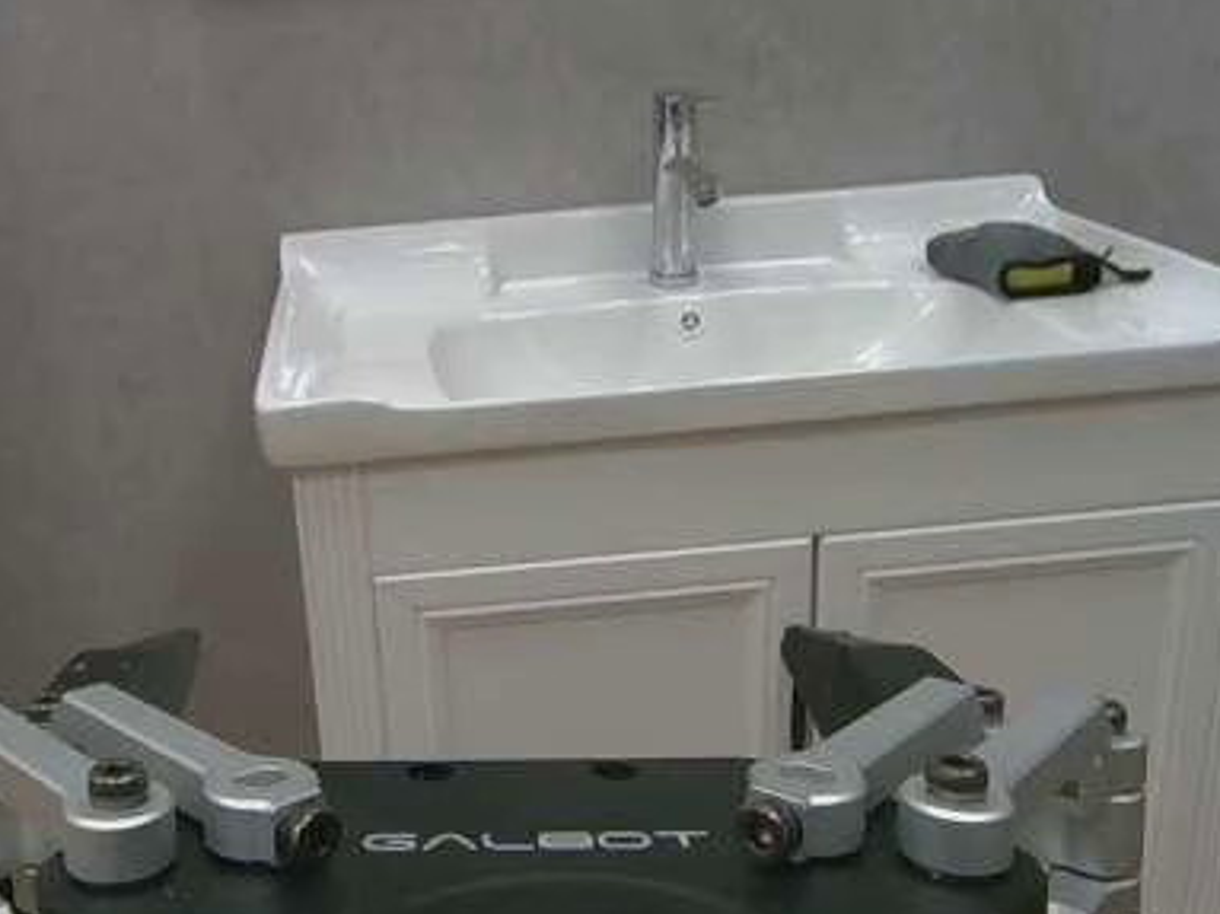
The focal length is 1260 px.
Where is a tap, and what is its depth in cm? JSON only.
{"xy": [683, 186], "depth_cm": 122.4}
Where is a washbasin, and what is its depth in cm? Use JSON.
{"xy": [511, 329], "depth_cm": 121.9}
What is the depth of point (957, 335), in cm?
112.9
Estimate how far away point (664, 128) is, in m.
1.21
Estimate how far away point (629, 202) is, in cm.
131.7
